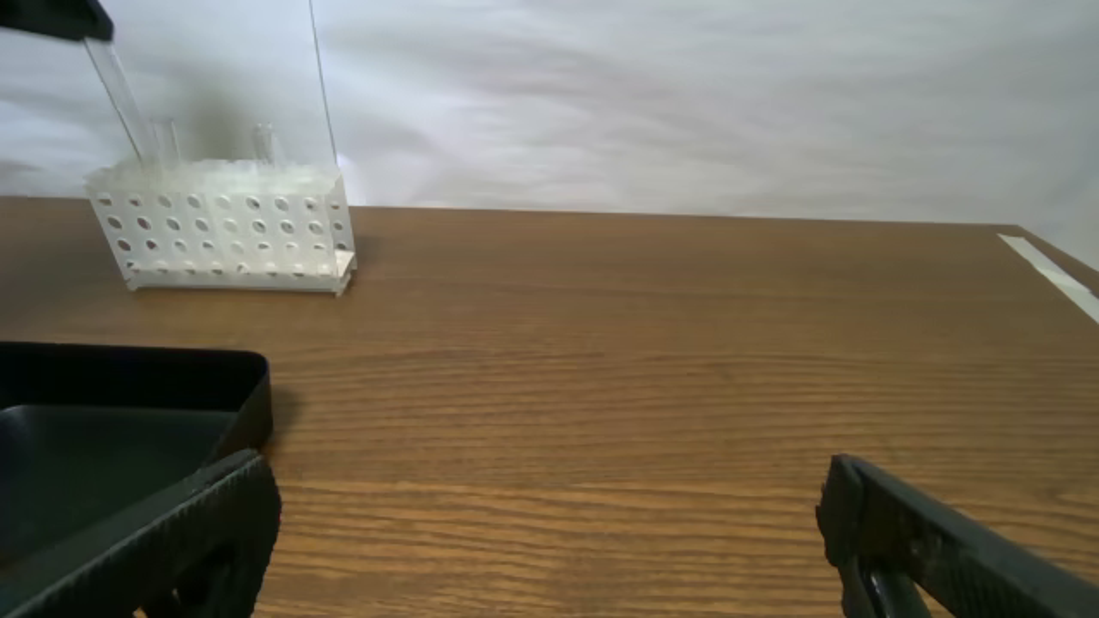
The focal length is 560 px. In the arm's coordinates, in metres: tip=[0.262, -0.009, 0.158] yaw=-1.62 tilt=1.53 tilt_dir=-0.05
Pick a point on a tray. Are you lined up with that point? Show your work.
Tray: pixel (124, 418)
Going straight down, the gripper lands: below the picture
Error right in the picture: about -0.253 m
Error up in the picture: about 0.185 m
Picture right, in the arm's axes = (cos(yaw), sin(yaw)) = (cos(-1.62), sin(-1.62)) = (-0.049, -0.999)
Picture up, in the arm's axes = (-sin(yaw), cos(yaw)) = (0.999, -0.049)
Move = error right * picture right + error up * picture up = -0.253 * (-0.049, -0.999) + 0.185 * (0.999, -0.049) = (0.197, 0.244) m
New position = tip + move = (0.262, -0.009) + (0.197, 0.244) = (0.459, 0.235) m
Length of the move = sqrt(0.197^2 + 0.244^2) = 0.314 m
Lined up (within 0.02 m)? 0.314 >= 0.02, so no
